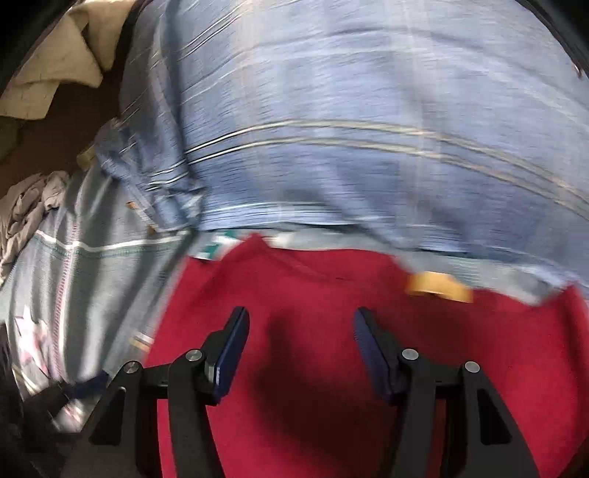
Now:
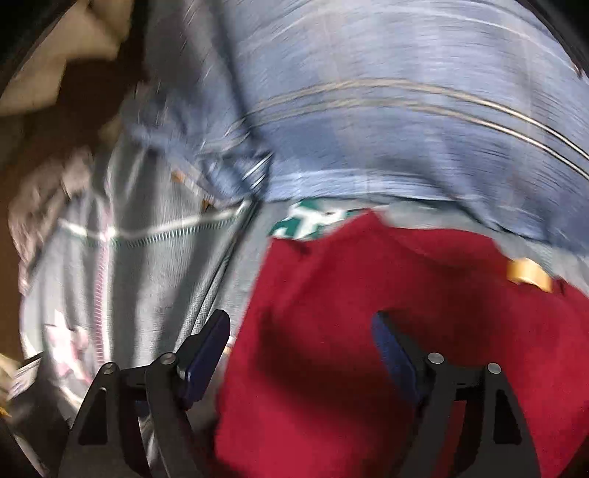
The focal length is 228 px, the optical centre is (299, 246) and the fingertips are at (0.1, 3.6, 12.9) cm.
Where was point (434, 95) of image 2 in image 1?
[323, 128]
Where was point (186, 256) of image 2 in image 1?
[131, 272]
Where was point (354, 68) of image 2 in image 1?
[261, 113]
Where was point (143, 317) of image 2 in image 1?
[93, 318]
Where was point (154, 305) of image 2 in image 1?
[102, 309]
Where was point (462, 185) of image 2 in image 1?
[359, 208]
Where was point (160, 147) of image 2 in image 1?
[121, 177]
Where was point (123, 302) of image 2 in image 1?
[78, 304]
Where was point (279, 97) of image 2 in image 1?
[209, 141]
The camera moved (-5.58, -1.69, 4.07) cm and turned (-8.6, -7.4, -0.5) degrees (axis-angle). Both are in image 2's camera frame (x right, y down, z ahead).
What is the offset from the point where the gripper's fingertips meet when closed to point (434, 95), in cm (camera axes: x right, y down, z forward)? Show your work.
Same point in image 1: (323, 128)
Lens distortion: too large to triangulate
Depth by eye ≈ 11.7 cm
Right of the camera ≈ 9.9 cm
Down from the camera ≈ -11.1 cm
Offset = (right, down, depth) - fingertips = (9.9, -11.1, 11.7) - (0.1, 3.6, 12.9) = (9.8, -14.7, -1.2) cm
Between the fingers? no
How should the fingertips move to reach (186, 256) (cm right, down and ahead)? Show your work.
Same point in image 1: (131, 272)
Lens distortion: too large to triangulate
Depth by eye ≈ 15.9 cm
Right of the camera ≈ -8.6 cm
Down from the camera ≈ 0.8 cm
Offset = (right, down, depth) - fingertips = (-8.6, 0.8, 15.9) - (0.1, 3.6, 12.9) = (-8.7, -2.8, 3.0) cm
Between the fingers? no
